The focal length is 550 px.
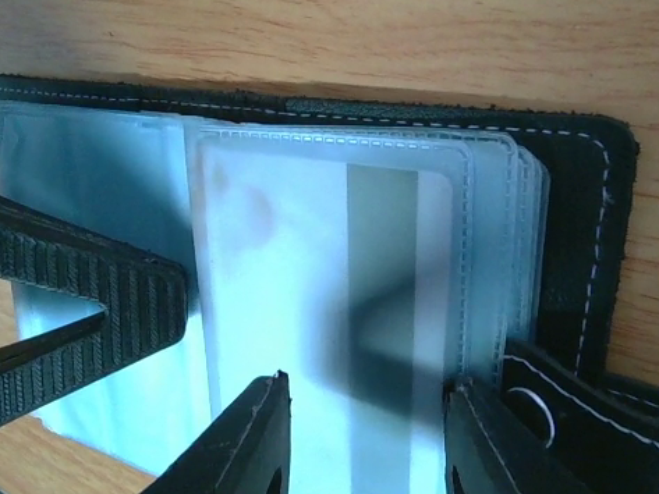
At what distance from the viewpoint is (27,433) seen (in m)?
0.204

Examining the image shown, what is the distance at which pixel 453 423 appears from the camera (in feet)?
0.290

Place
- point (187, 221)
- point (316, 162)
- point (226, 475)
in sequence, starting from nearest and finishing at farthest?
1. point (226, 475)
2. point (316, 162)
3. point (187, 221)

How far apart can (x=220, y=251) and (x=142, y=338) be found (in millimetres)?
25

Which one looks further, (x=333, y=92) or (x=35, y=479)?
(x=35, y=479)

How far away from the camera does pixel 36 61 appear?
14.0 centimetres

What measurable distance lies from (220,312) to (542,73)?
7.8 centimetres

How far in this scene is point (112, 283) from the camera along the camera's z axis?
0.366 feet

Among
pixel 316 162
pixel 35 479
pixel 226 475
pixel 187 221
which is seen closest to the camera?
pixel 226 475

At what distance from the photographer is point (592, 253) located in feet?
0.264

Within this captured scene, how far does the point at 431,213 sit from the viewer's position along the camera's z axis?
86 millimetres

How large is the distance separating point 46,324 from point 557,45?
140mm

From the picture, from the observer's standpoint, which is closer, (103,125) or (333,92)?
(333,92)

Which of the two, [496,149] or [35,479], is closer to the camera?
[496,149]

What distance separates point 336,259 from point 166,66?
0.193 feet

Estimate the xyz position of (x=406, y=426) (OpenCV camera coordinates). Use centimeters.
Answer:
(1.4, 3.2, 10.0)

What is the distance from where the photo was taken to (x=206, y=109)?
0.370 ft

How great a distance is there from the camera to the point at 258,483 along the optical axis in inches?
3.21

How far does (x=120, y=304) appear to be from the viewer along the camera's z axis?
113mm

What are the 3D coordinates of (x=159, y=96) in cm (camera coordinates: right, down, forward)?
(-3.7, -3.3, 12.0)

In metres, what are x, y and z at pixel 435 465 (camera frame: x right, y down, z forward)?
(0.019, 0.039, 0.100)

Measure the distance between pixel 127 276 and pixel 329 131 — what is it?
0.169 ft

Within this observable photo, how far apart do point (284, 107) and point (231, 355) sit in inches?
2.10
